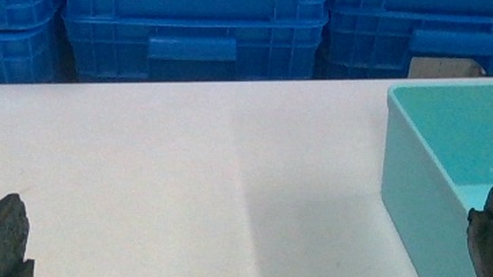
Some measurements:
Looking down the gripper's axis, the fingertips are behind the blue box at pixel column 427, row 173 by 19.6 centimeters.
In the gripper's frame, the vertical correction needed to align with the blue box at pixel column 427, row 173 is 16.2 centimeters down.
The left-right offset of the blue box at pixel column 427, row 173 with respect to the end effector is 13.2 centimeters right.
